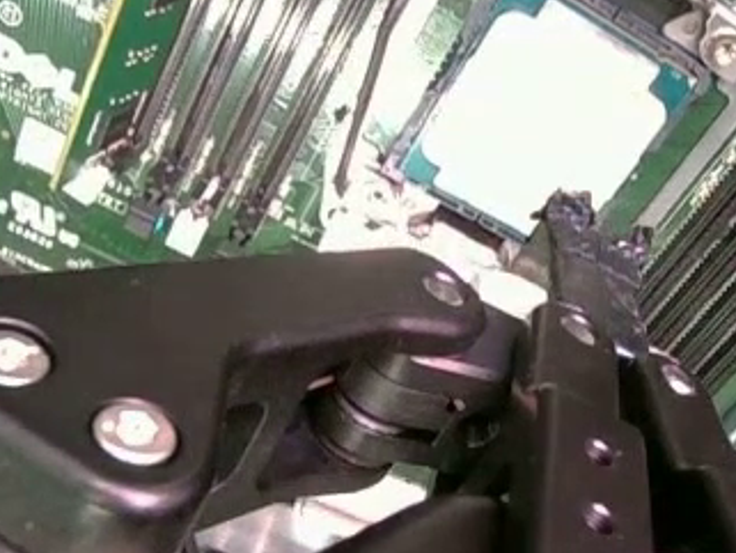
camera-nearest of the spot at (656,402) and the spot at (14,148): spot at (656,402)
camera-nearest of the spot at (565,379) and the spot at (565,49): spot at (565,379)
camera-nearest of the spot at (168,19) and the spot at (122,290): spot at (122,290)
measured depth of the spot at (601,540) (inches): 3.0
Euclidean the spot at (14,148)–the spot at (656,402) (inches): 6.8
